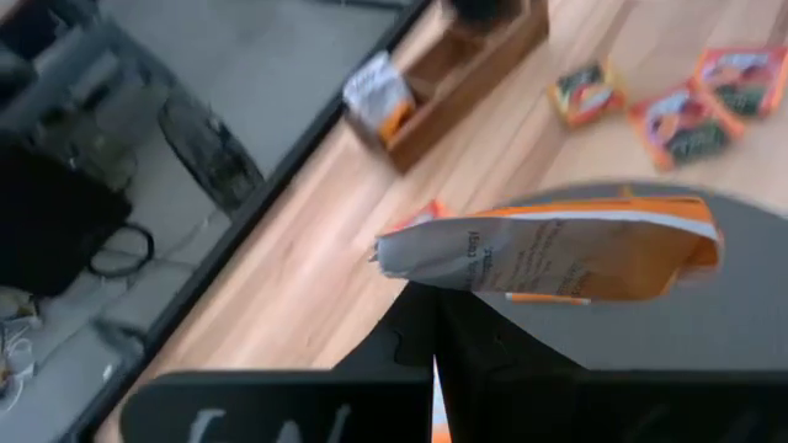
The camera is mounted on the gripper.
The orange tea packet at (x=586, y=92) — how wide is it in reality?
6.2 cm.

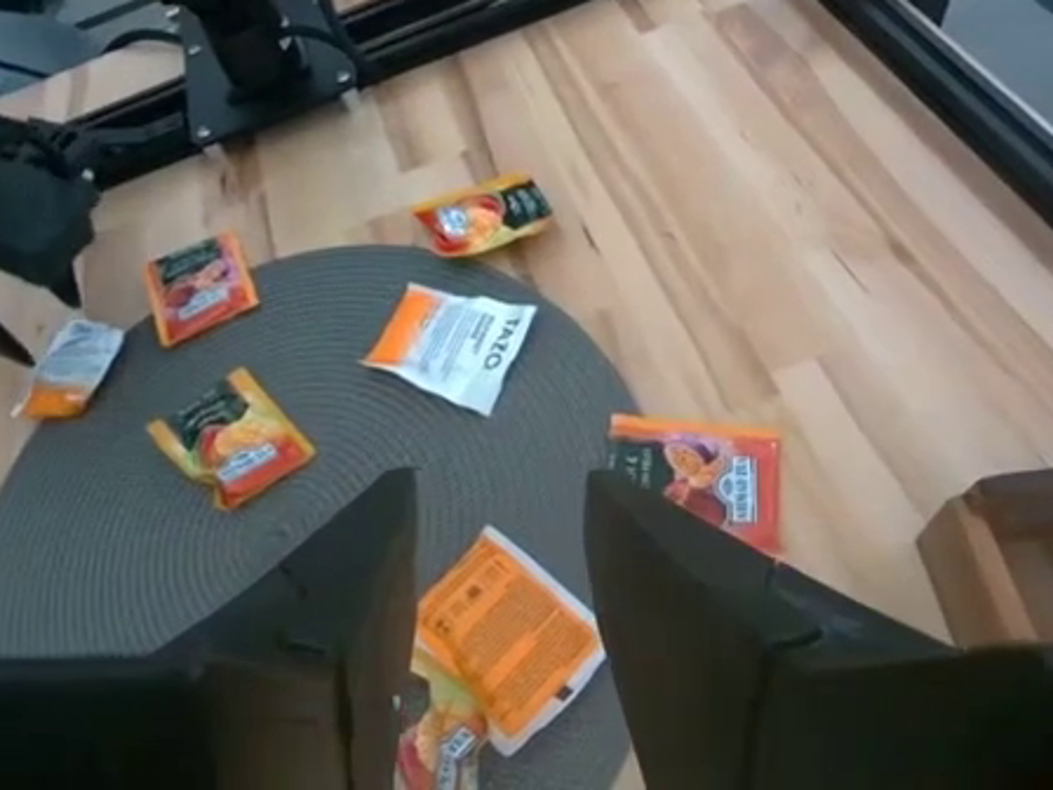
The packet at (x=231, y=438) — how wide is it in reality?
5.8 cm.

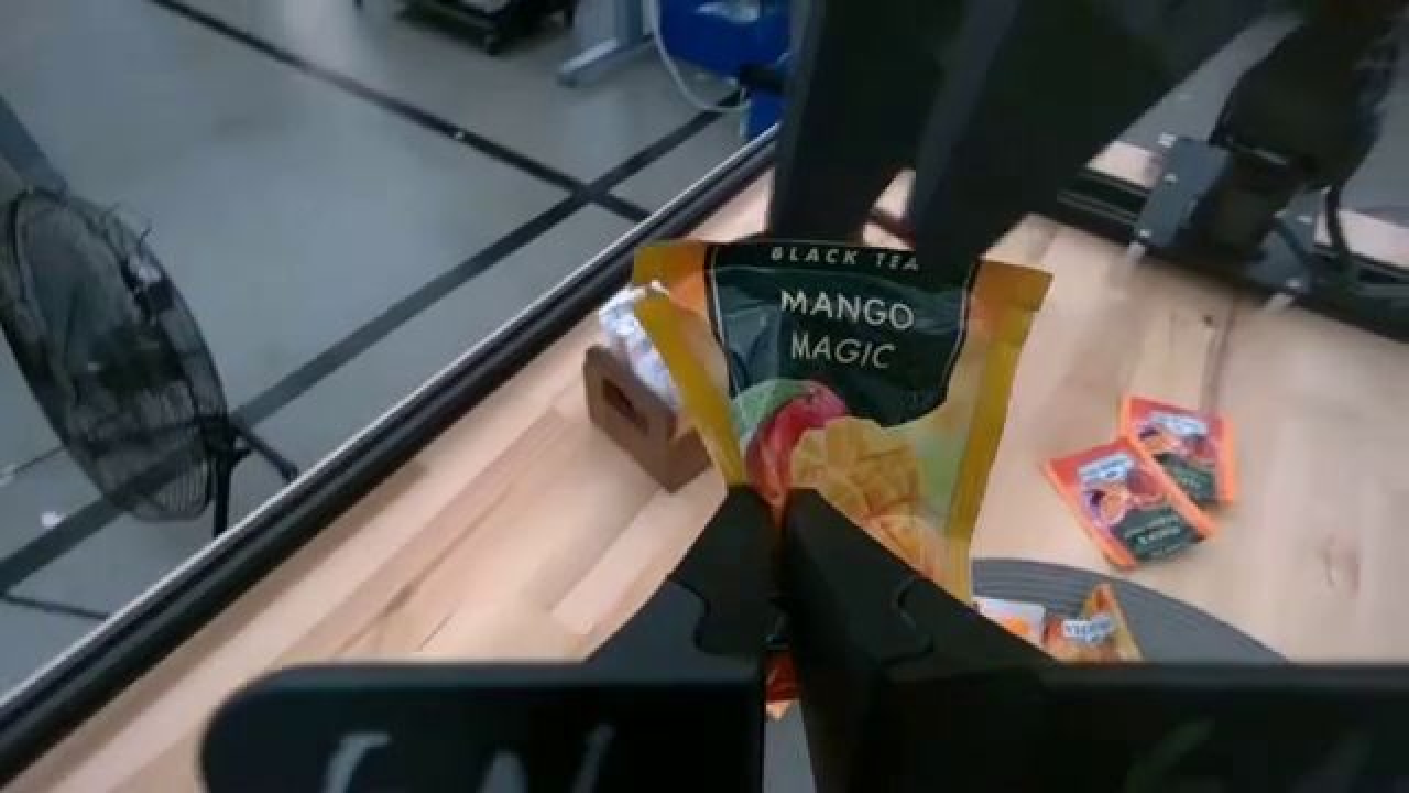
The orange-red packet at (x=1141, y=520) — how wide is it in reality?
7.1 cm.

